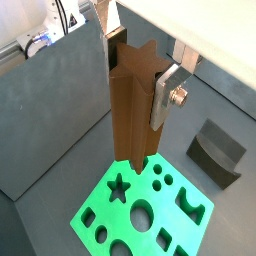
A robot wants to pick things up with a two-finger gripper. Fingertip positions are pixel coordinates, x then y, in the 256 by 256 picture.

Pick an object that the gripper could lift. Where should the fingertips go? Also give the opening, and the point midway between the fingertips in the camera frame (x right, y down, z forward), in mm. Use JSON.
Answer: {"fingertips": [[204, 174], [218, 160]], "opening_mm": 57, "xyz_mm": [231, 77, 414]}

